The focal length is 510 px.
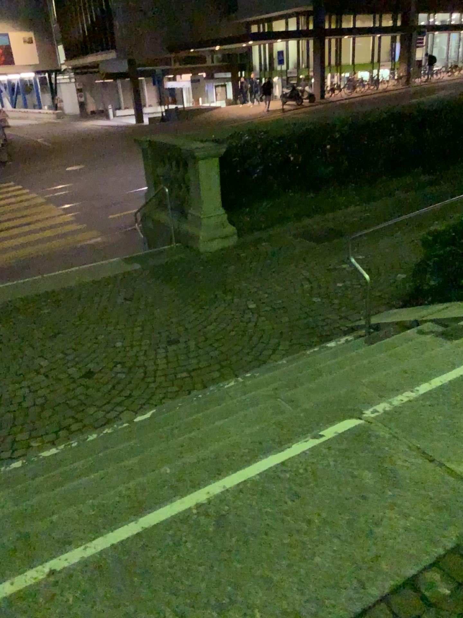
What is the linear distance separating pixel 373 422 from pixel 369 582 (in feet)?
2.66

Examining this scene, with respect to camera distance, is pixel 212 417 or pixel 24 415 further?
pixel 24 415

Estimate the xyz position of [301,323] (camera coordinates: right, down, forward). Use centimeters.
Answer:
(68, 20, 489)

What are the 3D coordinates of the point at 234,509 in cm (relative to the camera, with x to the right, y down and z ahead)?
(1, 74, 184)

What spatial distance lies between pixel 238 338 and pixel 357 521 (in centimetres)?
312

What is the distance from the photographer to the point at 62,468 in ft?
9.28

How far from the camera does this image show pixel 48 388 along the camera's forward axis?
427 cm

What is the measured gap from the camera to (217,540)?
1708mm

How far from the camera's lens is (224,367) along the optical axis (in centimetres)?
434

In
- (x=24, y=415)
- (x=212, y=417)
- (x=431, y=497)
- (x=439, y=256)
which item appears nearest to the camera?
(x=431, y=497)

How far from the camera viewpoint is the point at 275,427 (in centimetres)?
254

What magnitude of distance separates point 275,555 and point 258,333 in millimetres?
3258

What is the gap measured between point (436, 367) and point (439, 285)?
7.14ft

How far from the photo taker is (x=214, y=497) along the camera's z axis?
6.28ft

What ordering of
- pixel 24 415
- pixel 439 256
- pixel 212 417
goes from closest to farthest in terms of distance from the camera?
pixel 212 417
pixel 24 415
pixel 439 256

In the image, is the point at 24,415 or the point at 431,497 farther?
the point at 24,415

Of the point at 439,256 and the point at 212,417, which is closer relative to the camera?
the point at 212,417

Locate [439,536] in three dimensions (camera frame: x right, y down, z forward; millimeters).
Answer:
(675, 756, 1662)

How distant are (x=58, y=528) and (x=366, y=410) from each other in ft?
4.65

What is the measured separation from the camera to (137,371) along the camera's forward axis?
4.41 meters

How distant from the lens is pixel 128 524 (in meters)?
1.83

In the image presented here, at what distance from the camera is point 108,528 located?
1.86 m

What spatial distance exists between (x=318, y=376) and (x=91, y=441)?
4.90 feet
